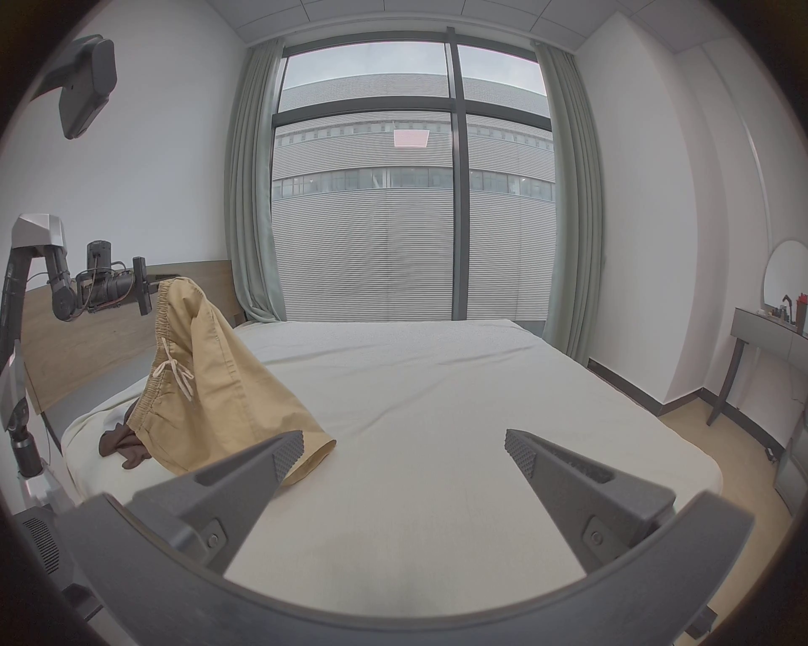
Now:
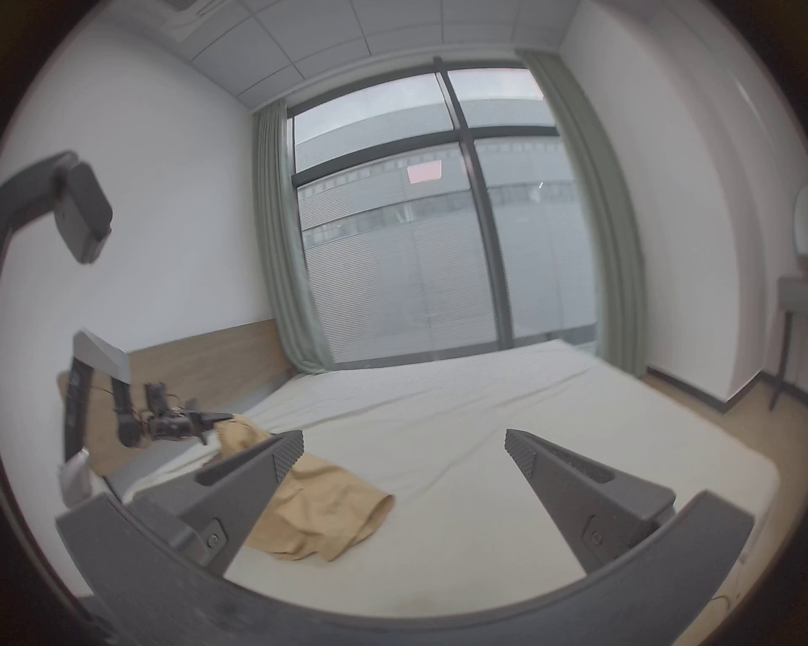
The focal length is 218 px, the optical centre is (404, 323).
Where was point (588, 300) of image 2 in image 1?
[542, 293]
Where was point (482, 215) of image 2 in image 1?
[458, 192]
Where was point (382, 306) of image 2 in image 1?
[343, 264]
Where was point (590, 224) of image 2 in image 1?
[559, 224]
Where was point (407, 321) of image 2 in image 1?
[365, 282]
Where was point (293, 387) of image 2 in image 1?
[241, 332]
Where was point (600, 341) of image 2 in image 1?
[547, 333]
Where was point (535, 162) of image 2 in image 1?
[521, 155]
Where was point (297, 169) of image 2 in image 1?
[280, 109]
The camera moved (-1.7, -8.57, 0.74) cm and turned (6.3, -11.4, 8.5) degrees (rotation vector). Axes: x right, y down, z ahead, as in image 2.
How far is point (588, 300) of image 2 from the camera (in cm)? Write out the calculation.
In image 1: (542, 293)
Lens distortion: too large to triangulate
Depth by eye: about 126.3 cm
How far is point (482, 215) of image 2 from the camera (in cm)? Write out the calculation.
In image 1: (458, 192)
Lens distortion: too large to triangulate
Depth by eye: about 133.4 cm
